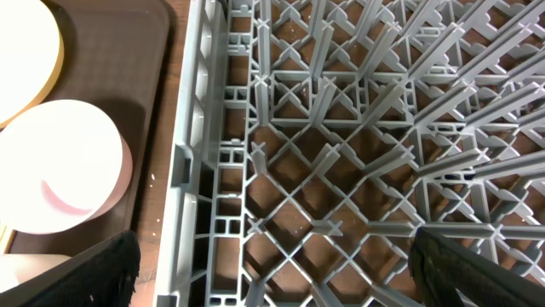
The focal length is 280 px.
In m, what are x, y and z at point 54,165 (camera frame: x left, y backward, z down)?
(0.219, -0.279, 0.013)

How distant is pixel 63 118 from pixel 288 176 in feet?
0.73

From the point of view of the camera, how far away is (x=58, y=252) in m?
0.26

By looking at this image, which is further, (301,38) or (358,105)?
(301,38)

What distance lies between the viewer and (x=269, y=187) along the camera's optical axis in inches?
11.02

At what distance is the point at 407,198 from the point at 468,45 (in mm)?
189

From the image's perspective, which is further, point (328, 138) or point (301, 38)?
point (301, 38)

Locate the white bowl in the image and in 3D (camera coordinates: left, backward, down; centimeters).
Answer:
[63,166], at (21.2, -28.1, 1.5)

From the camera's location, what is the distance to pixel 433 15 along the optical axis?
311 mm

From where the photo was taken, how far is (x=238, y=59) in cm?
31.5

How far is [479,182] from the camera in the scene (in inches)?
10.35

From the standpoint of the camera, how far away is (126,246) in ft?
0.28

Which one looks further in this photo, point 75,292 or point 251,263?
point 251,263

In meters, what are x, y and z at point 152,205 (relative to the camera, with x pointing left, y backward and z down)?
(0.119, -0.279, 0.053)

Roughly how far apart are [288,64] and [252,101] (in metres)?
0.06

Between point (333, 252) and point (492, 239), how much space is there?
0.14 meters

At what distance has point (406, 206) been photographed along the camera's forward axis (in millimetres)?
259

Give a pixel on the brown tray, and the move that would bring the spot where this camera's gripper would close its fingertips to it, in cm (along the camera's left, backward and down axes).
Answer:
(136, 51), offset (15.5, -22.6, -15.2)

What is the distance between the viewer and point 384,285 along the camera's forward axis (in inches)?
9.63
